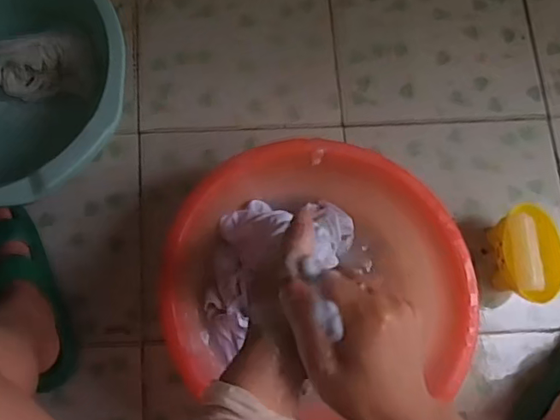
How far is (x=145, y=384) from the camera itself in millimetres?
673

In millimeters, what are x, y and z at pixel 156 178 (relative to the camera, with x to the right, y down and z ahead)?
(-180, -46, 740)

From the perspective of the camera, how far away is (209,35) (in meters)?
0.797

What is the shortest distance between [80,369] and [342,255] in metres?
0.367

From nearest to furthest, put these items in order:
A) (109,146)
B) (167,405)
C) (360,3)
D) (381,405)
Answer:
(381,405) → (167,405) → (109,146) → (360,3)

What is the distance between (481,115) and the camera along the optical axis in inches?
33.57

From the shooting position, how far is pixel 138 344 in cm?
68.1

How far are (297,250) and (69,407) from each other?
0.410 metres

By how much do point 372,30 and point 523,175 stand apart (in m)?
0.304

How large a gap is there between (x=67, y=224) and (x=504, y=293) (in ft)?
2.003

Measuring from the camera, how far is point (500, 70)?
0.871 m

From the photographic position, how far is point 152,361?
683 mm

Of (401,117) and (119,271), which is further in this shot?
(401,117)

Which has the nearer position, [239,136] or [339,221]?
[339,221]

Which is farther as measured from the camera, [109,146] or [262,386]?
[109,146]

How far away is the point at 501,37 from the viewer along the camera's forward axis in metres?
0.882

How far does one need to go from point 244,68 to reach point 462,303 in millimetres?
432

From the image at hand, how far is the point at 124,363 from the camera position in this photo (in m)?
0.666

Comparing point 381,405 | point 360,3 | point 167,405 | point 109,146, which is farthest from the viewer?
point 360,3

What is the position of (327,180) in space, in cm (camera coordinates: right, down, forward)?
(5.8, -3.8, 71.7)

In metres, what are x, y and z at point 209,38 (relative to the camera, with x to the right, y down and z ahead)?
(-0.109, -0.261, 0.795)

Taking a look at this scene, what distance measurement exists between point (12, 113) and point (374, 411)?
0.643m

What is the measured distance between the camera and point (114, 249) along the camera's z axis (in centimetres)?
69.9
